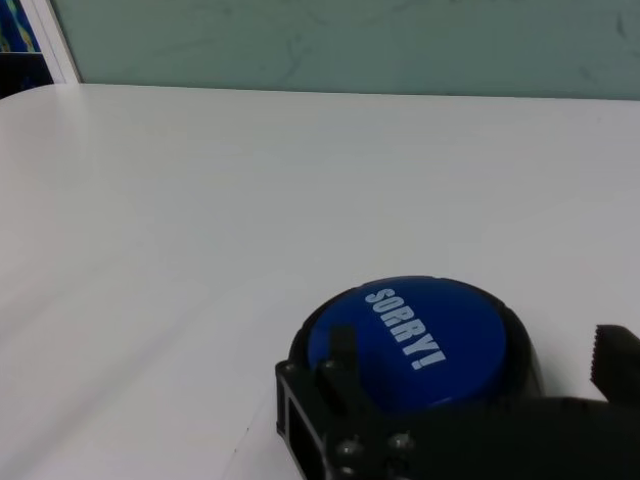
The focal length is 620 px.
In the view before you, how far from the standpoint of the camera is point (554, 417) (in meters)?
0.12

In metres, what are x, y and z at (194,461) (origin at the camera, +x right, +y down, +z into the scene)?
(-0.042, 0.075, 0.209)

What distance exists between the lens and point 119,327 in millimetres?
278

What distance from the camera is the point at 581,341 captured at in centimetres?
23.0

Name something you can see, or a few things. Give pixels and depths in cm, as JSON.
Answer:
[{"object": "button", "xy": [410, 345], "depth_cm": 17.9}]

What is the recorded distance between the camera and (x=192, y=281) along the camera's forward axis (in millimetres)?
300

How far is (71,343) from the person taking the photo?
10.75 inches

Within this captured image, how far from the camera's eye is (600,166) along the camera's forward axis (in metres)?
0.35

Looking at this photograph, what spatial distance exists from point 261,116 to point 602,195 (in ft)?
0.91

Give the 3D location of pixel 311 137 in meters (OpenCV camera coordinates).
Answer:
(-0.006, -0.074, 0.447)

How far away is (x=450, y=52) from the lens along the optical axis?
475 mm

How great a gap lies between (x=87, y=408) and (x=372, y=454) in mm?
164

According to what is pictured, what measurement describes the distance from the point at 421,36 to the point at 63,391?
1.197ft

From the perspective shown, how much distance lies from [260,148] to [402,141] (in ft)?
0.33

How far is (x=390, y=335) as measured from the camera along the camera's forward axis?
7.25 inches

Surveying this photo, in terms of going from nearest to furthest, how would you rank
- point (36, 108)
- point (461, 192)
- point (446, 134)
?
point (461, 192) < point (446, 134) < point (36, 108)

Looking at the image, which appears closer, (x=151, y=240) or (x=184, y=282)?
(x=184, y=282)

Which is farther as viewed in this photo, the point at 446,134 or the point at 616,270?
the point at 446,134
